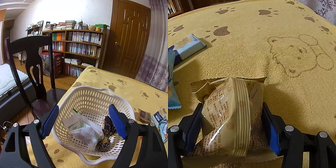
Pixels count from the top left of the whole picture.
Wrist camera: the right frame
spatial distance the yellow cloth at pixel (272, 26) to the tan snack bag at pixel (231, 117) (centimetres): 22.2
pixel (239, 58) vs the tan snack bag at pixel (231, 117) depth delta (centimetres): 10.4
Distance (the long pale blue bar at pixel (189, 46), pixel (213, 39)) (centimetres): 5.4
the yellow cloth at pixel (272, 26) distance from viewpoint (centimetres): 23.8
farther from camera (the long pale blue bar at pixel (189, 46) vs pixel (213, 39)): pixel (213, 39)
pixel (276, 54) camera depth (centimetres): 18.3
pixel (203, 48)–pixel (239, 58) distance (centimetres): 7.8
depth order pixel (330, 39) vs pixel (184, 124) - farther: pixel (330, 39)
